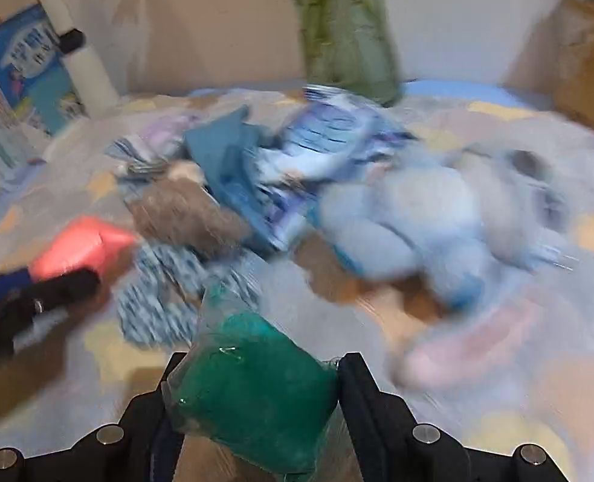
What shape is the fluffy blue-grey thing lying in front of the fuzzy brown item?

A ring, like a scrunchie

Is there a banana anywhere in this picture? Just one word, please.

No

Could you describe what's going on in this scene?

A black gripper is holding a green item in clear plastic above a surface covered with a patterned cloth. Behind it is a loose pile of soft-looking things, including a light blue plush toy, a fuzzy brown item and a shiny blue and white packet. Part of another black gripper shows at the left, near something red.

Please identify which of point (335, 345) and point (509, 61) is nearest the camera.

point (335, 345)

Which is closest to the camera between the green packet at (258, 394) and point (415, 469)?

point (415, 469)

